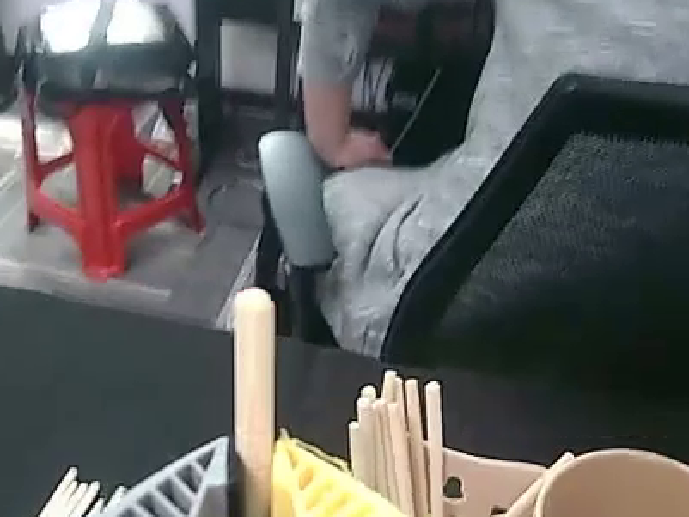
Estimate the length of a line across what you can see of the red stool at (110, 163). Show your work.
True size: about 57.8 cm
Opposite edges: (98, 0), (119, 273)
Size in pixels = sqrt((119 - 98)^2 + (273 - 0)^2) = 274 px
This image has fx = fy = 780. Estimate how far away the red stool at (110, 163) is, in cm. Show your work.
Distance = focal length * true size / size in pixels = 780 * 57.8 / 274 = 164.5 cm
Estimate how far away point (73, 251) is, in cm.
179.2
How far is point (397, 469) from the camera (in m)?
0.311
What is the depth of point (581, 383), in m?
0.724
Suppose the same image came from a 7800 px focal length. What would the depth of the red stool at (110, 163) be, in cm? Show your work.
Distance = focal length * true size / size in pixels = 7800 * 57.8 / 274 = 1645.4 cm
